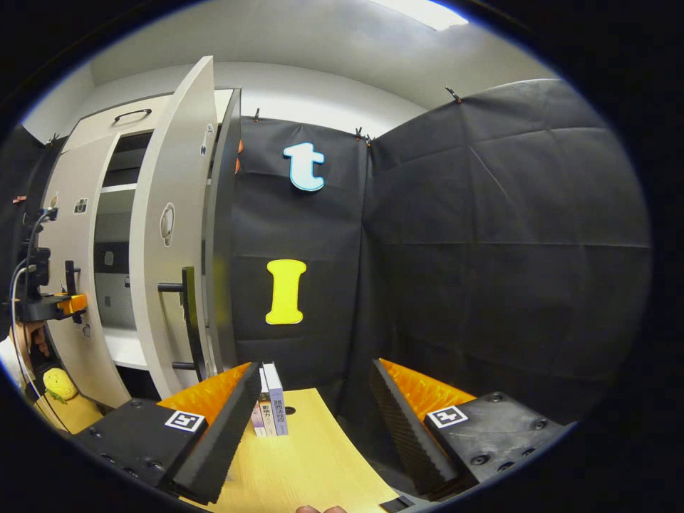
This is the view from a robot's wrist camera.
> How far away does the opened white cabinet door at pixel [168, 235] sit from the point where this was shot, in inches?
Approx. 7.5 inches.
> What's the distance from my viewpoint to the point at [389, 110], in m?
Approx. 1.363 metres.
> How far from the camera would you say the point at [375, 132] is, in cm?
Approx. 121.7 centimetres.
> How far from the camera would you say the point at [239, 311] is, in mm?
Approx. 812 millimetres.
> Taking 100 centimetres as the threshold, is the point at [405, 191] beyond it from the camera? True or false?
False.
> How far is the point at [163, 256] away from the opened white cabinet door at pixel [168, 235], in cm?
Approx. 2.8 centimetres.
